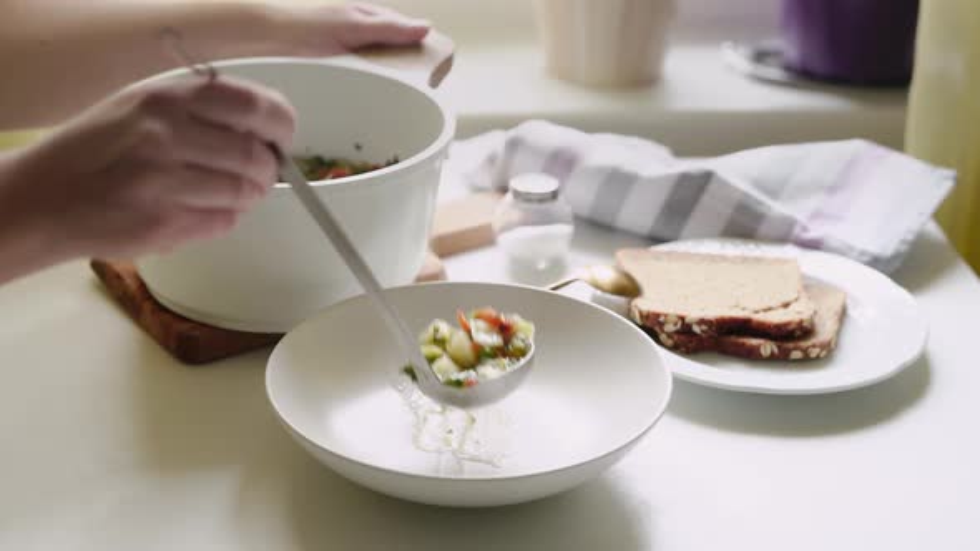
(1) what depth is the metal spoon at pixel column 367, row 274 at
Solution: 95.0 cm
(2) Where along the depth axis is the bread slice at pixel column 773, row 346, counting from the camera?
Solution: 106.9 cm
(3) The white ceramic plate at pixel column 515, row 432 and the striped kitchen towel at pixel column 725, row 186: how much farther off is the second one?
Solution: 22.4 cm
(4) Note to self: check how much farther the spot at column 685, row 92 is from the camera than the spot at column 901, row 427.
Solution: 54.4 cm
